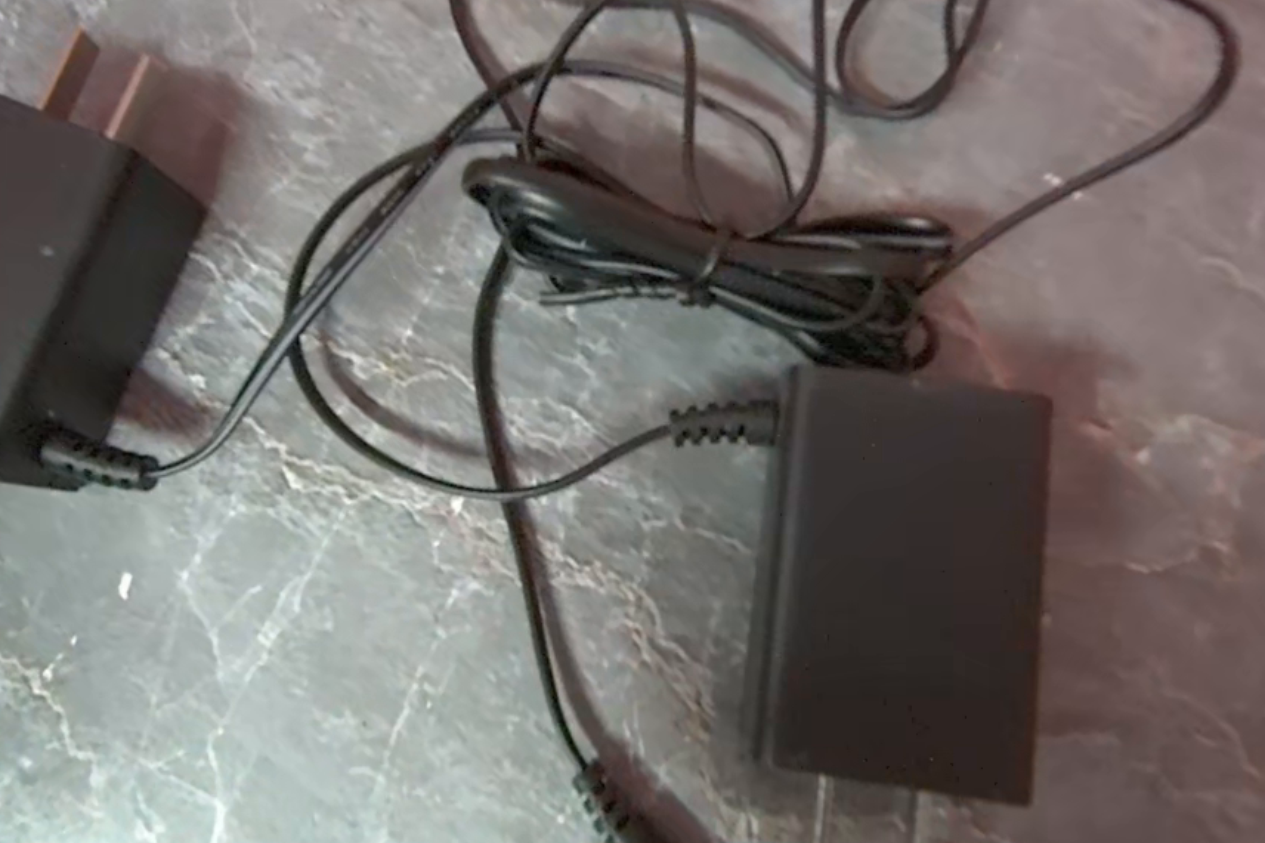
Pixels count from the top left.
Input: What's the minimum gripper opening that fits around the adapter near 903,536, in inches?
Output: roughly 1.4 inches
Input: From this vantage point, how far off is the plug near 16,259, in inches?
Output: roughly 5.6 inches
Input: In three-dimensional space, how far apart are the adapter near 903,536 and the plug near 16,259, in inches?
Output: roughly 5.0 inches
